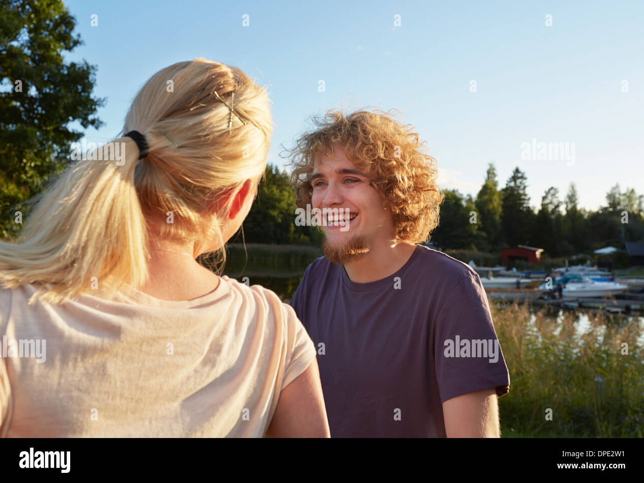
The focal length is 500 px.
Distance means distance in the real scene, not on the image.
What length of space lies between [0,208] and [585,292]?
28.1m

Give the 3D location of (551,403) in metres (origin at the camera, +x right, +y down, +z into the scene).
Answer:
(2.49, 1.76, 5.41)

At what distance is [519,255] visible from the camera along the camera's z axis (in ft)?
148

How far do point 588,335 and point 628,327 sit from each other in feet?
1.89

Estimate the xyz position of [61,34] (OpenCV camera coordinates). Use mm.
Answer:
(-7461, -5933, 14316)

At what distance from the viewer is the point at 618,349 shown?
6.08 m

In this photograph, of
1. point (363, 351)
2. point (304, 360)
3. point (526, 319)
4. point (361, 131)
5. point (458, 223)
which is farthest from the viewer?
point (458, 223)

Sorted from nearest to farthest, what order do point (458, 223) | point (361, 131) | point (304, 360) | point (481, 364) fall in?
point (304, 360) < point (481, 364) < point (361, 131) < point (458, 223)

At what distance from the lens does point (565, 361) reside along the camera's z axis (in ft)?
20.3

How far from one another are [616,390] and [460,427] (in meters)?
4.62

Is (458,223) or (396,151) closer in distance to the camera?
(396,151)

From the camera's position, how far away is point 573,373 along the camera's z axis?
595cm

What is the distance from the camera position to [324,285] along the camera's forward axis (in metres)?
2.70

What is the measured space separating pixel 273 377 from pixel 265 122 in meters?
0.69

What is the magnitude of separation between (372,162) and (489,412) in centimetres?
140

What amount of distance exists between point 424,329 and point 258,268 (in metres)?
8.22

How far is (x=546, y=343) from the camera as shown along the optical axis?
663 centimetres

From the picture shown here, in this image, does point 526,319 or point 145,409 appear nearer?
point 145,409

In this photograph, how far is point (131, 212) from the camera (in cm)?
120

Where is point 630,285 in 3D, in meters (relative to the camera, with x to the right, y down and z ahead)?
(20.10, 2.88, 32.55)

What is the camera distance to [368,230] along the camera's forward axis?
259 centimetres

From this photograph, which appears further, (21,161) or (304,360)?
(21,161)

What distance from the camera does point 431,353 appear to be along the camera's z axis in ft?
6.86
